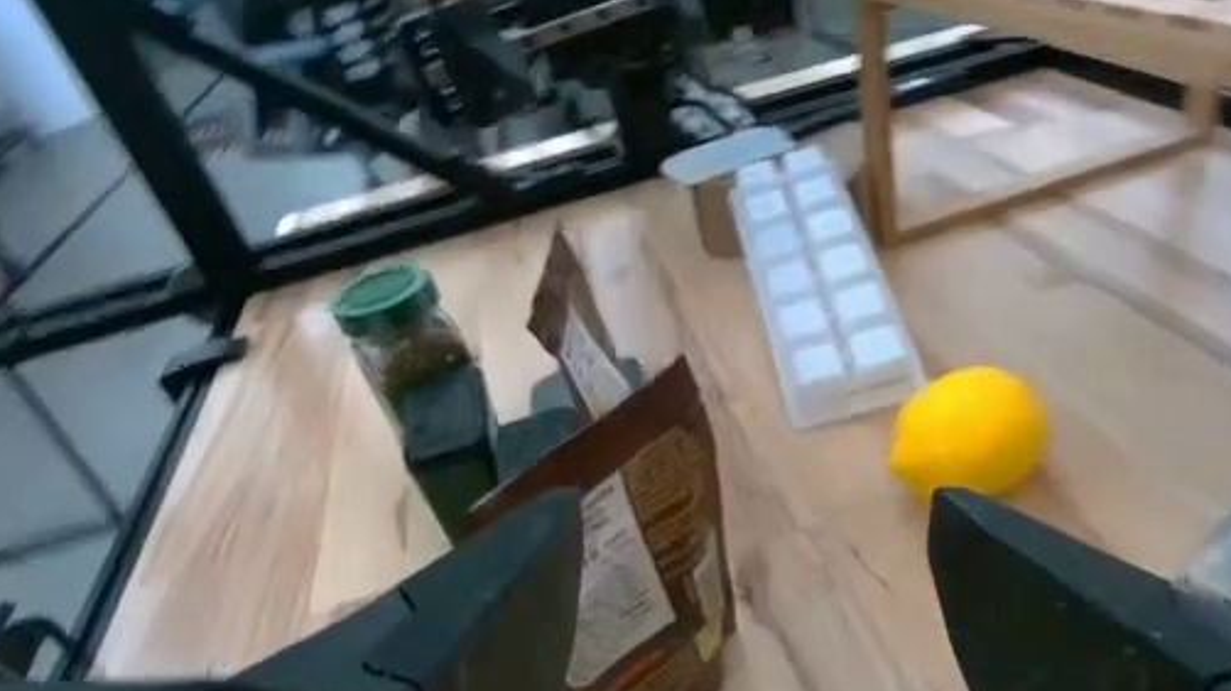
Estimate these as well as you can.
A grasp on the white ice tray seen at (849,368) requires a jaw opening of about 6.5 centimetres.
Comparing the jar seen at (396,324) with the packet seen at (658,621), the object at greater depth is the jar.
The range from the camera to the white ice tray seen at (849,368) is 37.2 centimetres.
